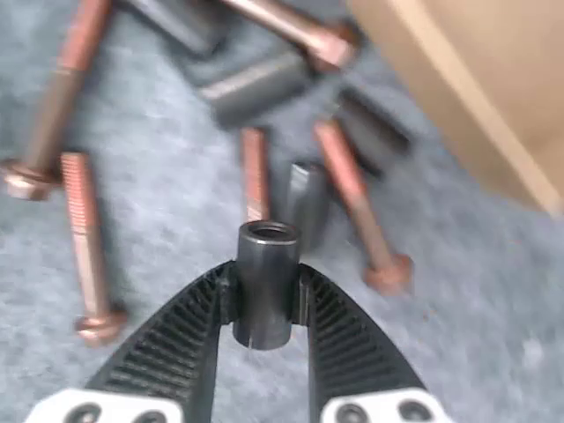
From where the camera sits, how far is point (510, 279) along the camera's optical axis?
0.547 ft

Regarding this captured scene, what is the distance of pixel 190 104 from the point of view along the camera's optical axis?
146mm

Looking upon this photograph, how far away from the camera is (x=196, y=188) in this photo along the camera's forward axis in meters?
0.153

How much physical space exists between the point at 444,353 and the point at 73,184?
0.540ft

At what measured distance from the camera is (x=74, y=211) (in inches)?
5.77

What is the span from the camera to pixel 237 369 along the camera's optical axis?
173 mm

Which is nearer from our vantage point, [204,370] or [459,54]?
[204,370]

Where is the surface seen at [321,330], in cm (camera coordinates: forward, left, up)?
(9.7, -0.7, -2.9)

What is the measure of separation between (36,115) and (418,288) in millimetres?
163

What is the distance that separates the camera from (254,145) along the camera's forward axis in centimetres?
14.4

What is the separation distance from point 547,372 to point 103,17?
0.746 feet

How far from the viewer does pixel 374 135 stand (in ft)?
0.446

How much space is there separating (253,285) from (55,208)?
9.3 centimetres

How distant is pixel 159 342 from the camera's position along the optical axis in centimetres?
9.0

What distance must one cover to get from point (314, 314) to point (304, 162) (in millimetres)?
58

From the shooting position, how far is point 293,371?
0.570 ft

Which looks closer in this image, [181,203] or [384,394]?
[384,394]

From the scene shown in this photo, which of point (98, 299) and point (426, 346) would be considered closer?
point (98, 299)

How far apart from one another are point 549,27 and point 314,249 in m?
0.118

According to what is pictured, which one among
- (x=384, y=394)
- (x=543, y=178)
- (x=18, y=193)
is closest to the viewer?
(x=384, y=394)

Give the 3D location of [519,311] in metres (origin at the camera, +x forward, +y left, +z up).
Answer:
(0.170, -0.097, -0.042)

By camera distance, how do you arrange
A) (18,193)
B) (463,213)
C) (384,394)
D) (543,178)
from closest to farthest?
(384,394), (543,178), (18,193), (463,213)

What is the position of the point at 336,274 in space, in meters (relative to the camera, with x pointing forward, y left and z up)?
(0.163, -0.018, -0.026)
